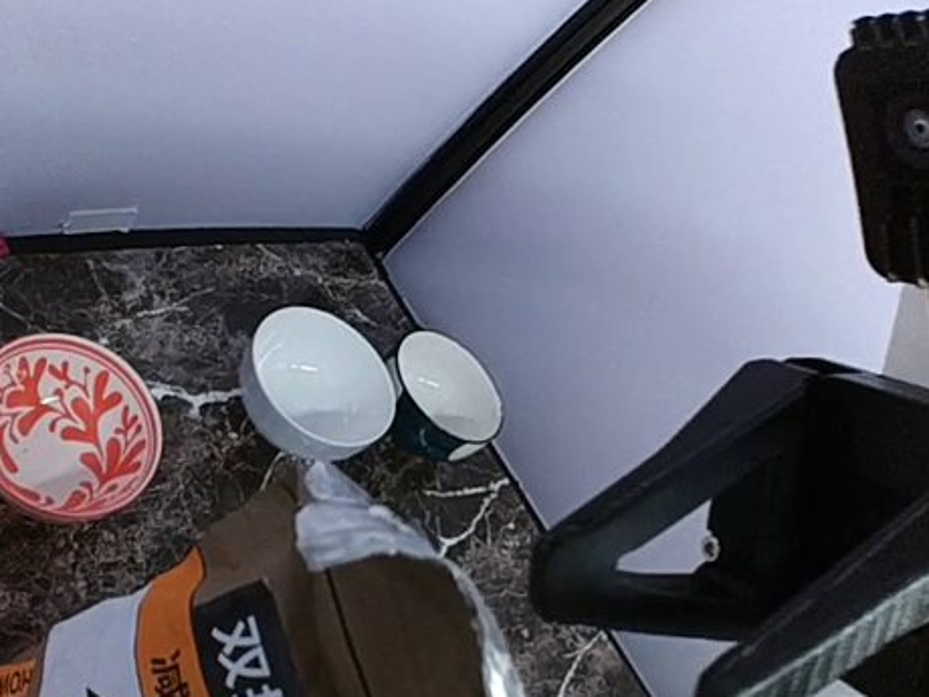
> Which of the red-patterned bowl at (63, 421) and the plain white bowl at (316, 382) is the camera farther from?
the plain white bowl
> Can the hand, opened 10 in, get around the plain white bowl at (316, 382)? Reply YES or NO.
YES
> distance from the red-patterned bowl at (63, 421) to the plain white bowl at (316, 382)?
19.7 cm
